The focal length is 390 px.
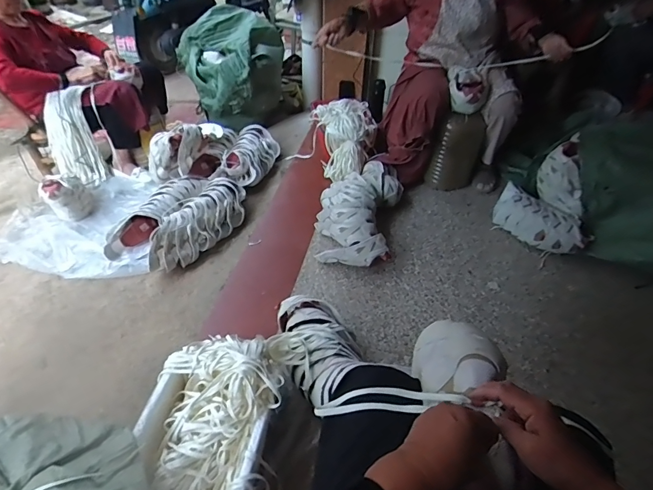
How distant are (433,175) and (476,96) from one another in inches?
13.70

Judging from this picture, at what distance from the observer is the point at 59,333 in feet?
3.98

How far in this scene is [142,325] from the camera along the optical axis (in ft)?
3.87

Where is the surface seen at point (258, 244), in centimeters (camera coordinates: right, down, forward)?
(-24.1, -0.1, 138.2)

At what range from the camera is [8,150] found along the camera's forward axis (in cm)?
218.2

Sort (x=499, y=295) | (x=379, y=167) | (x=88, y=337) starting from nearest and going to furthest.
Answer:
(x=88, y=337) < (x=499, y=295) < (x=379, y=167)

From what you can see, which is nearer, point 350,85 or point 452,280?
point 452,280

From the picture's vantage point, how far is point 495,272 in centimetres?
139.0

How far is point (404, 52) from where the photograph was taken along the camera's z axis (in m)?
1.82

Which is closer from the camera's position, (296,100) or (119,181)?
(119,181)

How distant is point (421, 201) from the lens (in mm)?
1599

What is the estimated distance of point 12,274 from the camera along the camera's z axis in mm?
1416

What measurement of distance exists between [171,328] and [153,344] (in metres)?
0.06

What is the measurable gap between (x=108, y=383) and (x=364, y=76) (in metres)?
1.85

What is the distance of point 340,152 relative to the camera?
5.435ft

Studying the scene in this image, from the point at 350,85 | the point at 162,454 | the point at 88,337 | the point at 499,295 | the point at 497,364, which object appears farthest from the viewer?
the point at 350,85

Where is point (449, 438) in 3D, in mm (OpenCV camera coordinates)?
(118, 185, 370)

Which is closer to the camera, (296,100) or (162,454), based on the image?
(162,454)

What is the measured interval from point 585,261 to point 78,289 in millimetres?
1712

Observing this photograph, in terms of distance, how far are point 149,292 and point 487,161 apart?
1.38 meters

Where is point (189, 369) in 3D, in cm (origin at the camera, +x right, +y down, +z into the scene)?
(-30.6, 27.9, 86.8)

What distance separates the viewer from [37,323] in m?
1.24

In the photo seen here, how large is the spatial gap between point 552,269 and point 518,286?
0.12m
